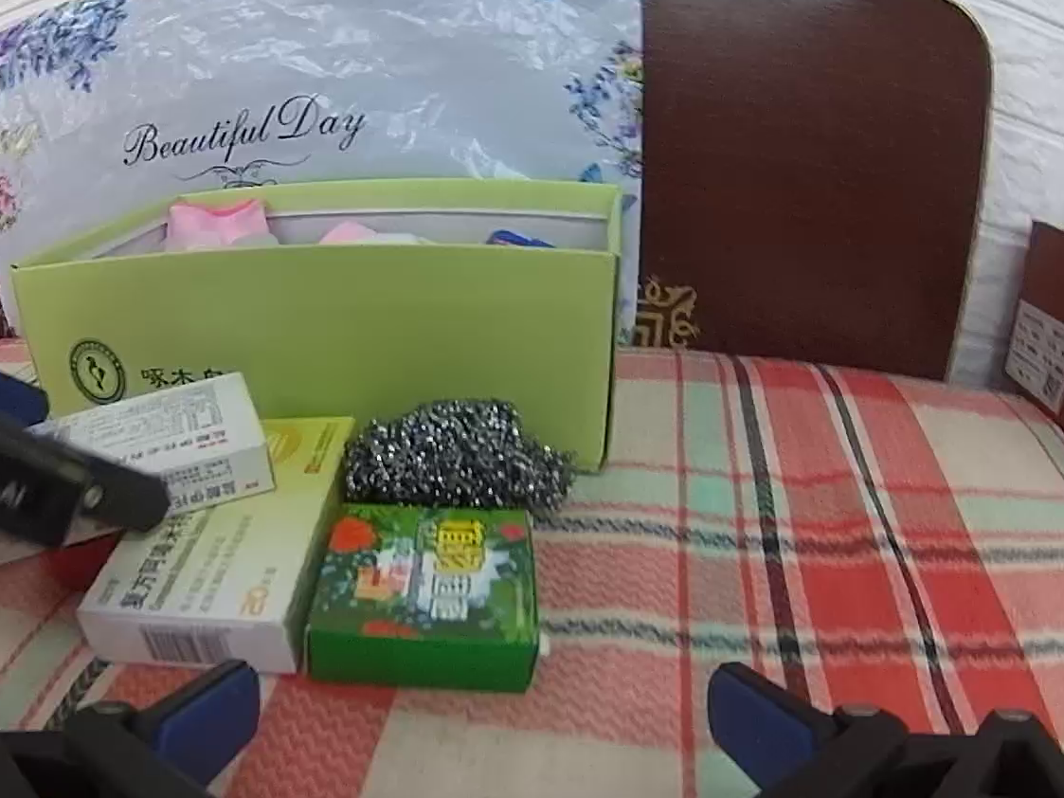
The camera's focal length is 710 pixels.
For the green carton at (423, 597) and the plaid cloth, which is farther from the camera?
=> plaid cloth
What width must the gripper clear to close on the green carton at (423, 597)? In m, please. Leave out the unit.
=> 0.060
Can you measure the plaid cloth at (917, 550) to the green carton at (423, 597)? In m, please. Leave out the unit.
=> 0.186
